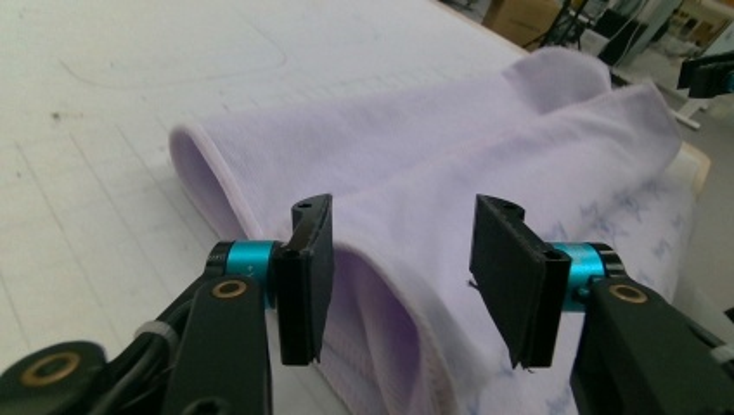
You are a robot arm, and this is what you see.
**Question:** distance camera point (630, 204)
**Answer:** Estimated at 23.8 centimeters.

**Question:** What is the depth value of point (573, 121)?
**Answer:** Somewhere near 24.5 centimeters.

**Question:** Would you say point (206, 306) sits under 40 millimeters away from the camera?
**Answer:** no

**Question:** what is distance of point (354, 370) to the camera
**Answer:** Point (354, 370) sits about 11.0 centimeters away.

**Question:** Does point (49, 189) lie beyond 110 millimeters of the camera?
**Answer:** yes

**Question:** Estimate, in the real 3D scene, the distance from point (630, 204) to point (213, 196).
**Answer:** Somewhere around 24.7 centimeters.

